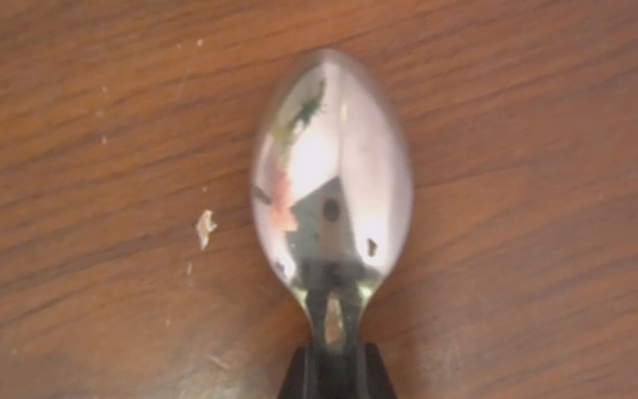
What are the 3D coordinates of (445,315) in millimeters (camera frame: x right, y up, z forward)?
(37, -31, 98)

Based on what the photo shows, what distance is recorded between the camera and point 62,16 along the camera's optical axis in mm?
88

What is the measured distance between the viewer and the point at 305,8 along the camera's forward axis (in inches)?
3.42

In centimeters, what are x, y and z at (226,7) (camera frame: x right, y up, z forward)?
(-2.5, 4.9, 8.7)

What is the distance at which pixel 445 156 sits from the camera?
0.092 m

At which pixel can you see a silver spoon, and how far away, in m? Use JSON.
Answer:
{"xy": [331, 168], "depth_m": 0.079}

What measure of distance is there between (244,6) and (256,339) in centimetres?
8.9

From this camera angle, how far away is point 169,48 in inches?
3.52

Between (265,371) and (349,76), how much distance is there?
83mm

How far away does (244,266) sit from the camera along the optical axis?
9.7 centimetres

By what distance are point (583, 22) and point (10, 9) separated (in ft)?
0.518

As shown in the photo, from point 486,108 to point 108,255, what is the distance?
115 millimetres

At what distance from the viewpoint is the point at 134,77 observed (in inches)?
3.56

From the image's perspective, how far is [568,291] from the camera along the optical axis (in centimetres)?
9.7

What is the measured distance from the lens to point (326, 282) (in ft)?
0.274
